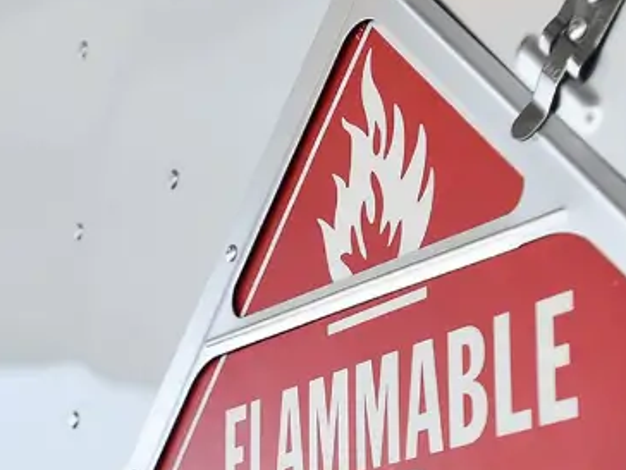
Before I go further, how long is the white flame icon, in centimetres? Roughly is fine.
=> 9 cm, roughly.
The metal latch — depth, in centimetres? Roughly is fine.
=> Depth: 87 cm.
